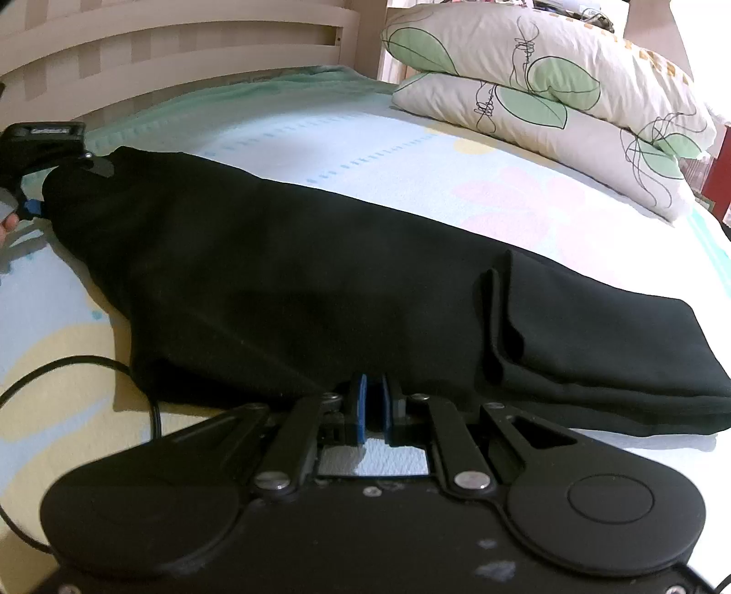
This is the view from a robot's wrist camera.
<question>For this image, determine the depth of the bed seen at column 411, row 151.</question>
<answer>Looks like 416 millimetres.</answer>
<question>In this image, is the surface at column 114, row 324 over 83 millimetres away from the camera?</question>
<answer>yes</answer>
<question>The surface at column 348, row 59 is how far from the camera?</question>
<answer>It's 969 millimetres away.</answer>
